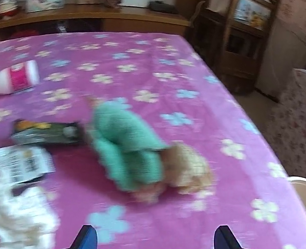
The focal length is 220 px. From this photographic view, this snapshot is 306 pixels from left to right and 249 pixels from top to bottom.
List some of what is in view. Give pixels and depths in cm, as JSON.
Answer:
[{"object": "dark packet", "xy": [46, 133], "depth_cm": 23.1}, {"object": "crumpled tissue", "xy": [18, 226], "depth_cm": 13.9}, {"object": "pink flowered tablecloth", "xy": [155, 72], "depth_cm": 45.9}]

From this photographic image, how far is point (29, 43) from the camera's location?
54.4 cm

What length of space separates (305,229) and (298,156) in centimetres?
67.9

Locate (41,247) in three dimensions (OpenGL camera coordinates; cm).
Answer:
(-9.2, -9.4, -13.8)

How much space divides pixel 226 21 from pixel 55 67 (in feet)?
3.766

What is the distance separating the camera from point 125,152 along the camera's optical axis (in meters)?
0.220

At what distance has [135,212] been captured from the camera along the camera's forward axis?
0.201 m

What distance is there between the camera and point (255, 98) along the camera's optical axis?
4.971 feet

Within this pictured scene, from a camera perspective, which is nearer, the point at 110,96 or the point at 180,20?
the point at 110,96

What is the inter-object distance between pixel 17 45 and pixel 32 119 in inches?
15.93

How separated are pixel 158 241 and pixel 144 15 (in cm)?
134.9

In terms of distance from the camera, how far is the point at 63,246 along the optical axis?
0.159 meters

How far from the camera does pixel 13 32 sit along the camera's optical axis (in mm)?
1124

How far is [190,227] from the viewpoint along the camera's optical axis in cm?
19.7

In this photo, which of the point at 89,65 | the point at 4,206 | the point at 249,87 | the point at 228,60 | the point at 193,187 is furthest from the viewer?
the point at 249,87

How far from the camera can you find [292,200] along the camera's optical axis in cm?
25.0

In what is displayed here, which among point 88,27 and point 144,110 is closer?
point 144,110

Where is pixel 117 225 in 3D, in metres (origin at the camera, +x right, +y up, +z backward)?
(-0.034, -0.094, -0.186)
